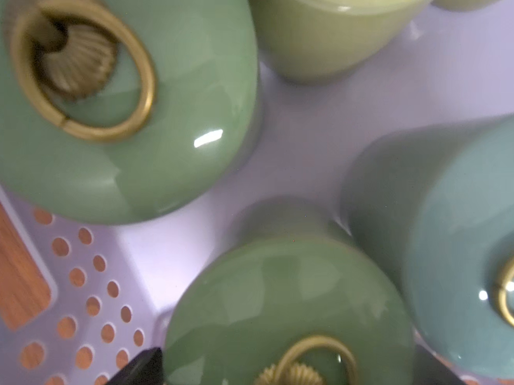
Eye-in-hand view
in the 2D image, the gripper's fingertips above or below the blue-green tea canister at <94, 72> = below
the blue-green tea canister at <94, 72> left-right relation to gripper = left
